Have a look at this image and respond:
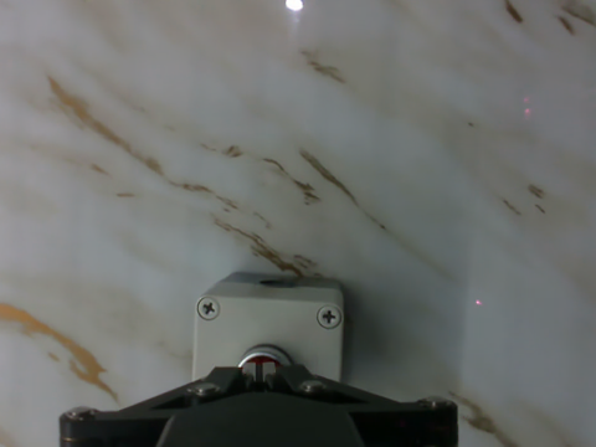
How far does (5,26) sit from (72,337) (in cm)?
18.6

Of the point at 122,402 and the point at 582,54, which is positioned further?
the point at 122,402

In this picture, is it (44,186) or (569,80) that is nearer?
(569,80)

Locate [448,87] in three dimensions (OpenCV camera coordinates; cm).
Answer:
(8.1, -7.3, 30.5)

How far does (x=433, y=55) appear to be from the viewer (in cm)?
30.5

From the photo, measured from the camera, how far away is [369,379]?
31.6cm

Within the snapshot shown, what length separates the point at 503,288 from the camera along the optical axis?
30.9cm

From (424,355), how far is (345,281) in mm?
59

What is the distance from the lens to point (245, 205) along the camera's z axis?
1.036ft

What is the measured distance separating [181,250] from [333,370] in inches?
4.80

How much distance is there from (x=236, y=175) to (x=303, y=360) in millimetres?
118

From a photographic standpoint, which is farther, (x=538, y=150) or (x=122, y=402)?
(x=122, y=402)

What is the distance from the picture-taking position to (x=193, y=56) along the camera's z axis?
0.314 meters

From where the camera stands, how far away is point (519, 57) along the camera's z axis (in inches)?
11.89

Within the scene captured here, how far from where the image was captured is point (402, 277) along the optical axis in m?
0.312

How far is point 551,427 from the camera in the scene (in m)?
0.311

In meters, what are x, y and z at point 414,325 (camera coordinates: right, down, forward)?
(0.064, 0.056, 0.313)

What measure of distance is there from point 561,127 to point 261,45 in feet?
0.544

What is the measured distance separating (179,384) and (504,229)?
0.661 feet

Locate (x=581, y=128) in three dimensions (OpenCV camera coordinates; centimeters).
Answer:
(14.8, -5.0, 30.2)

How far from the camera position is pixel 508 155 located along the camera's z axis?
0.305 meters
